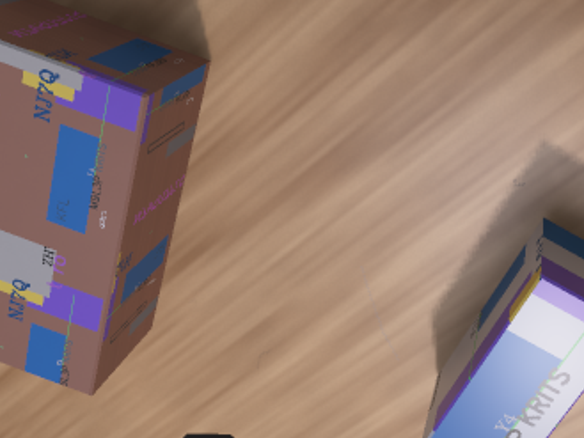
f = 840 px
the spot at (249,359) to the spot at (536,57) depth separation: 7.2 cm
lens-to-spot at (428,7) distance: 24.6 cm
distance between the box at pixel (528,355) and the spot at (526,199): 5.3 cm
